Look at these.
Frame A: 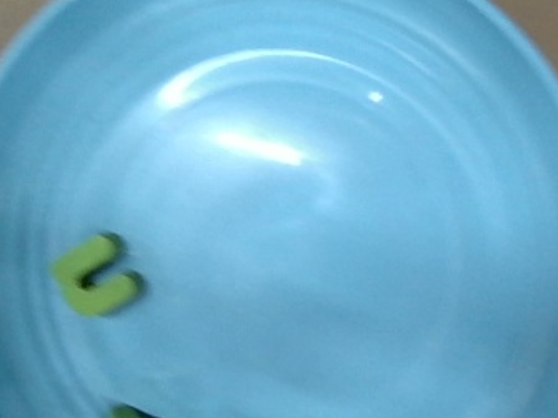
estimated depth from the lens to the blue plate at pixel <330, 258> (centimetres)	20.4
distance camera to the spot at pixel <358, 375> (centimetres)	20.3
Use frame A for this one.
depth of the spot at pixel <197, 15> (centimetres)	20.0
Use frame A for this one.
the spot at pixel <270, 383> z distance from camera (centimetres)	20.9
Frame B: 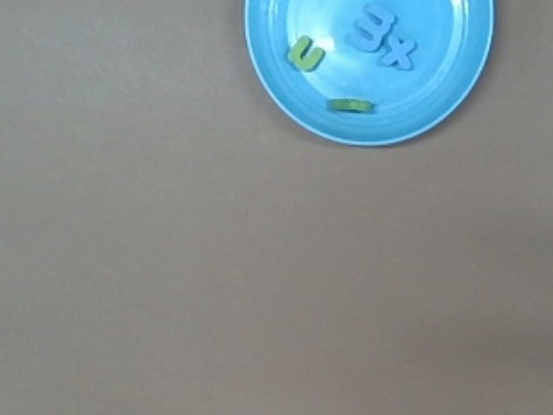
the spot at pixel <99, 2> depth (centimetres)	61.6
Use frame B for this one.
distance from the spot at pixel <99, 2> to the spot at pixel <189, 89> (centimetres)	10.3
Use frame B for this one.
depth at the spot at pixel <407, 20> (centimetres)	57.4
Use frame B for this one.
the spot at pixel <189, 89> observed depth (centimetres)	61.3
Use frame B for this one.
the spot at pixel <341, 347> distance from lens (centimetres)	61.9
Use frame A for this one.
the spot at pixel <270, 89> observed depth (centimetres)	20.4
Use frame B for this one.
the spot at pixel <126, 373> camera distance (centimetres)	65.2
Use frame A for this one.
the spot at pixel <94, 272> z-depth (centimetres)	21.6
